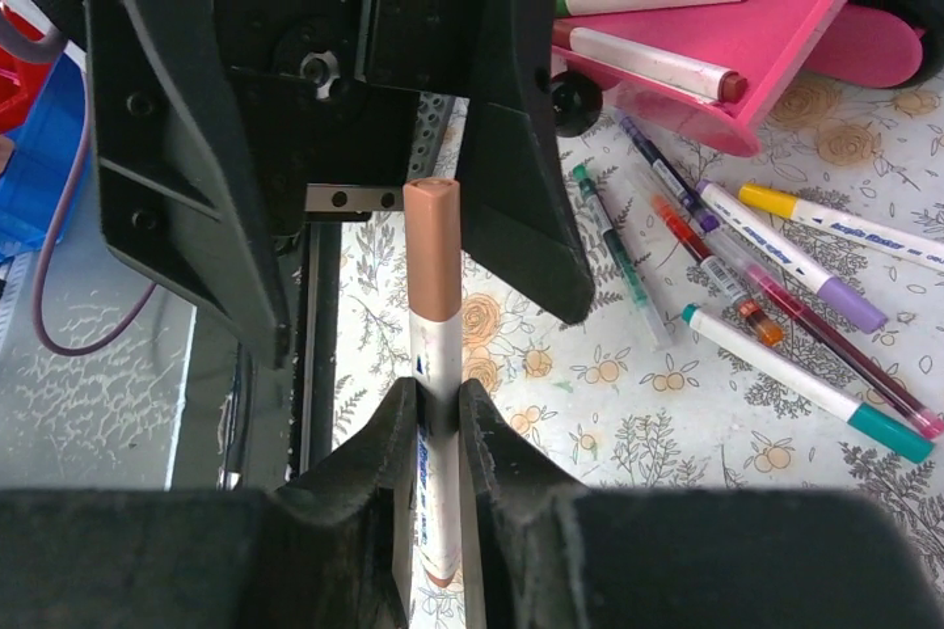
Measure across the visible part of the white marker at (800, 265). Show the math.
True size ≈ 12.2 cm
Endpoints: (697, 186), (880, 327)
Size in pixels = √((880 - 697)² + (327 - 186)²) = 231 px
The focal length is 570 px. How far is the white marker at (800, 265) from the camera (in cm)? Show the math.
Distance from the camera = focal length · true size / size in pixels = 570 · 12.2 / 231 = 30.1 cm
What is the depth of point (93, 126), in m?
0.138
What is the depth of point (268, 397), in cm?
44.4
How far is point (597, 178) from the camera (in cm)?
38.3
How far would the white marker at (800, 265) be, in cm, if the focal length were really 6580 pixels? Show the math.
Distance from the camera = focal length · true size / size in pixels = 6580 · 12.2 / 231 = 347.5 cm
